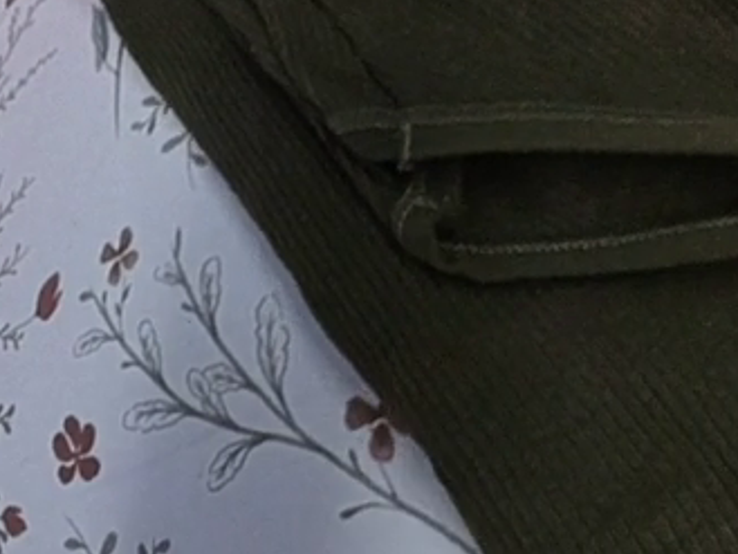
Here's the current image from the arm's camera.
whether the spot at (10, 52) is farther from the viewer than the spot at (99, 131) Yes.
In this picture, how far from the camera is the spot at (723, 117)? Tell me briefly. The spot at (723, 117) sits about 9.9 centimeters away.
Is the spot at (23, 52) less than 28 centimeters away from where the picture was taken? Yes.
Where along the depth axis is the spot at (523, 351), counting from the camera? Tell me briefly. About 11.3 centimeters.
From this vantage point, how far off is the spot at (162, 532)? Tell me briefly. It's about 14.5 centimeters away.
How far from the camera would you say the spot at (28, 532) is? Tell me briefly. It's roughly 16.6 centimeters from the lens.
